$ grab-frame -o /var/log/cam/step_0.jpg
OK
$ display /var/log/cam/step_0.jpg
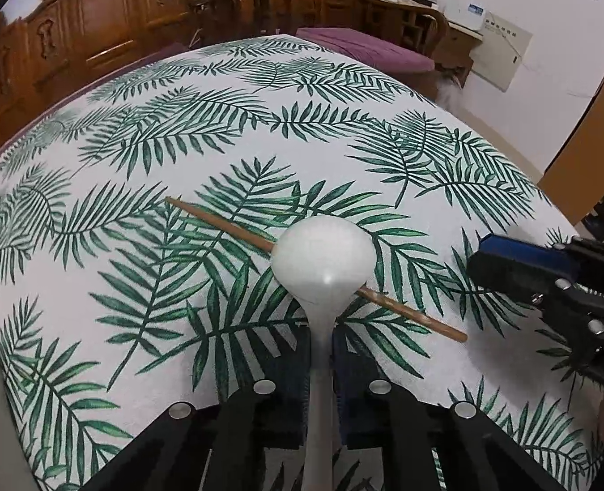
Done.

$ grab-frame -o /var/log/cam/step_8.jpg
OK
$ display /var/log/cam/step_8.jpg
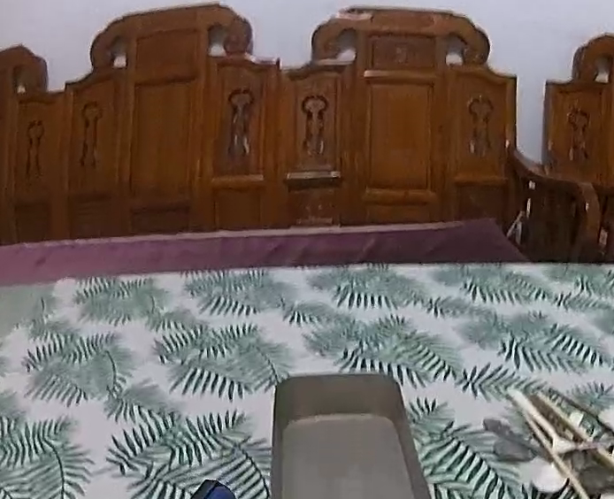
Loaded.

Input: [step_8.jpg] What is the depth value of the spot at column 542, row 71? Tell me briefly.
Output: 1544 mm.
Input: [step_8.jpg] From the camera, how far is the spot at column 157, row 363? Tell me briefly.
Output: Around 682 mm.
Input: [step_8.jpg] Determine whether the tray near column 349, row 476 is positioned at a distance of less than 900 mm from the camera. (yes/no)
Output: yes
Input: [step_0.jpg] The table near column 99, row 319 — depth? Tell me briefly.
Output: Roughly 123 mm from the viewpoint.
